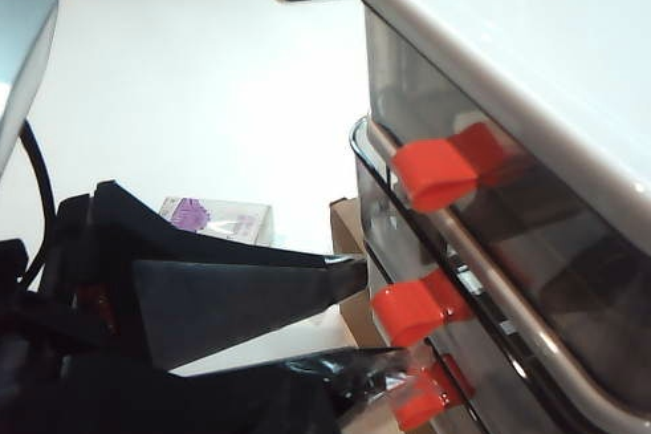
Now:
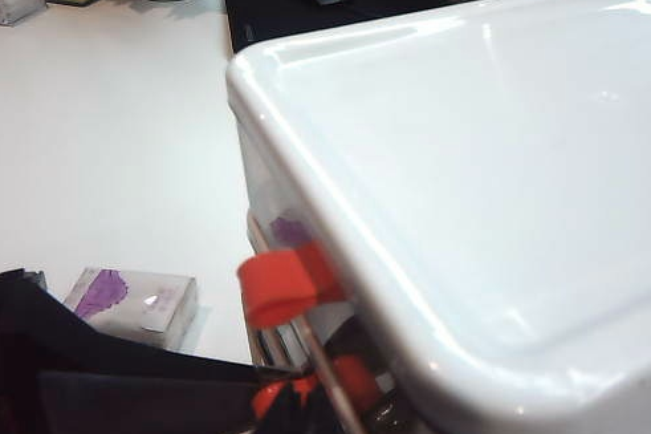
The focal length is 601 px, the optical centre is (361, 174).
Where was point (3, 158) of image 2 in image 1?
[67, 98]
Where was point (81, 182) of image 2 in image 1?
[146, 119]
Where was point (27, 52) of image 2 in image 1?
out of view
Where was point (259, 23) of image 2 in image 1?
out of view
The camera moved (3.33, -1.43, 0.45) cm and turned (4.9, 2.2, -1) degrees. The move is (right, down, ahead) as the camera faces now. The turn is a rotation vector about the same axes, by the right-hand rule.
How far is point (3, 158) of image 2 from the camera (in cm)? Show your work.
In image 1: (67, 98)
Lens distortion: small
Corrected for the turn = (67, 98) rotated by (-4.9, -2.2, 1) degrees = (41, 143)
Parallax in x = 41 - 3 = 38 px
Pixels from centre = 41 - 361 = -320 px
Depth = (focal length * move right - pixels from centre * move ahead) / parallax = (601 * 3.33 - (-320) * 0.45) / 38 = (2001.33 - (-144)) / 38 = 2145.33 / 38 = 56.5 cm
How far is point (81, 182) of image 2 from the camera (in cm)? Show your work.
In image 1: (146, 119)
Lens distortion: small
Corrected for the turn = (146, 119) rotated by (-4.9, -2.2, 1) degrees = (121, 166)
Parallax in x = 121 - 81 = 40 px
Pixels from centre = 121 - 361 = -240 px
Depth = (focal length * move right - pixels from centre * move ahead) / parallax = (601 * 3.33 - (-240) * 0.45) / 40 = (2001.33 - (-108)) / 40 = 2109.33 / 40 = 52.7 cm
